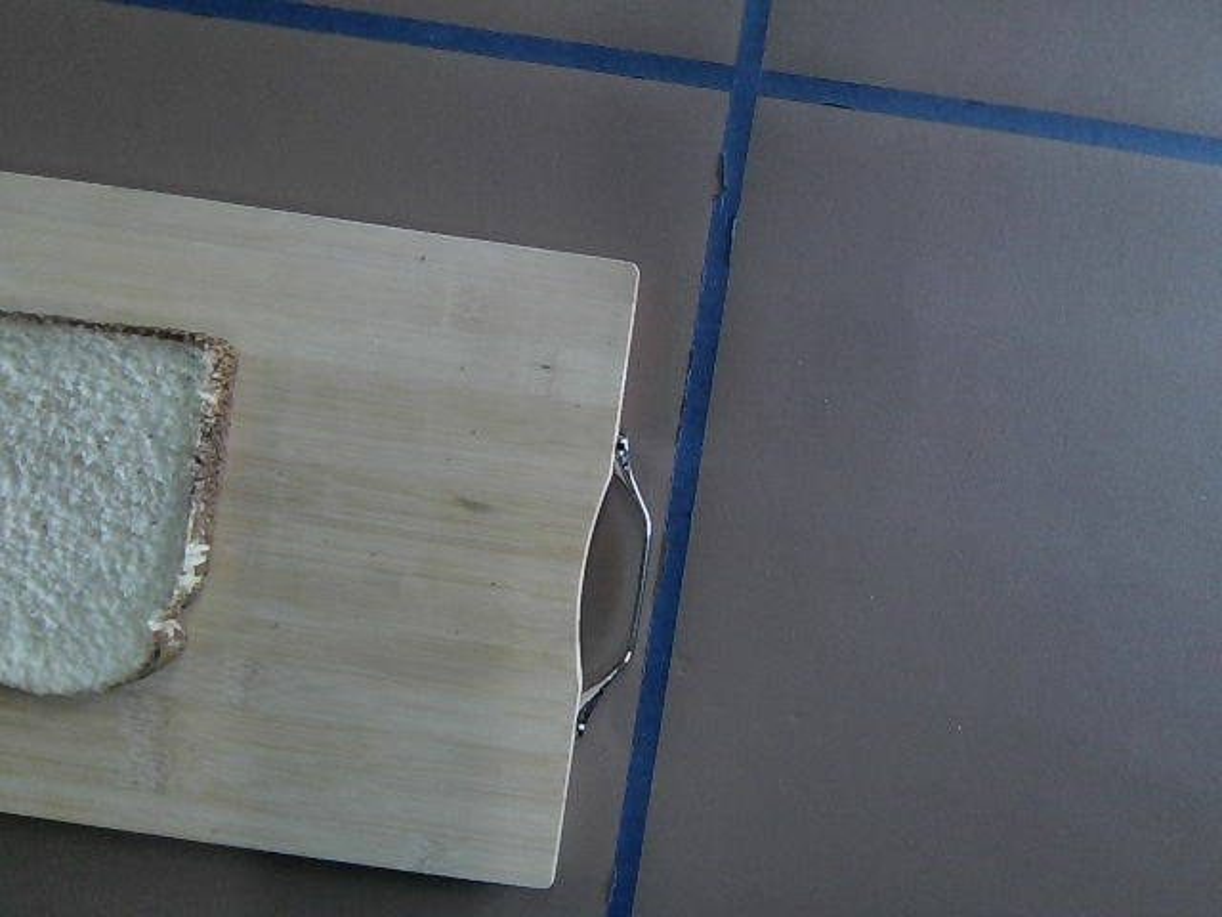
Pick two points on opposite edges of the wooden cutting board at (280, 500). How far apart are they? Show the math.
Physical span: about 24.7 cm
Edge pixels: (232, 843), (320, 219)
Apparent span = sqrt((320 - 232)^2 + (843 - 219)^2) = 630 px
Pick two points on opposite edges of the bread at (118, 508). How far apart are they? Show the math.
Physical span: about 13.7 cm
Edge pixels: (118, 325), (118, 682)
Apparent span = 682 - 325 = 357 px
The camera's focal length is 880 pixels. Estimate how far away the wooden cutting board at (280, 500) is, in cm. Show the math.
Depth = focal length * physical span / apparent span = 880 * 24.7 / 630 = 34.5 cm
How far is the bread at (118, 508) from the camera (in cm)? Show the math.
Depth = focal length * physical span / apparent span = 880 * 13.7 / 357 = 33.8 cm
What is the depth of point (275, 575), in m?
0.344
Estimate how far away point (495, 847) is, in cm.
34.8
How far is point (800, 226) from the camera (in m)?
0.353
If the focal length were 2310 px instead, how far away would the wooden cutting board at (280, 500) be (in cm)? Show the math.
Depth = focal length * physical span / apparent span = 2310 * 24.7 / 630 = 90.6 cm
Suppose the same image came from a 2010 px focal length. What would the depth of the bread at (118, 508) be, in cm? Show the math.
Depth = focal length * physical span / apparent span = 2010 * 13.7 / 357 = 77.1 cm
